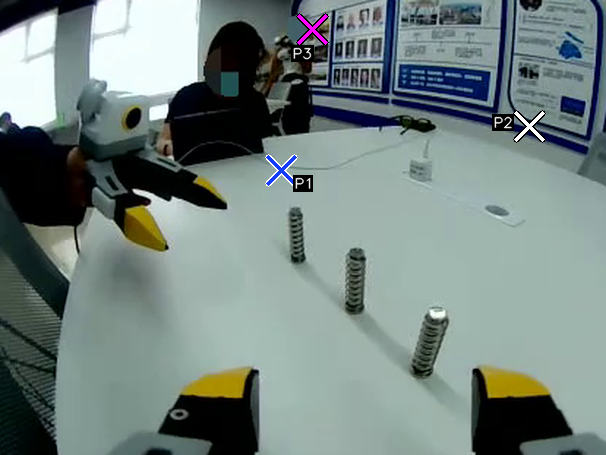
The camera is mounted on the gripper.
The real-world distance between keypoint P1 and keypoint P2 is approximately 197.3 cm.
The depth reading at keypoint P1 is 61.1 cm.
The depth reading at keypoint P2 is 163.1 cm.
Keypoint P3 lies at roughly 372.0 cm from the camera.
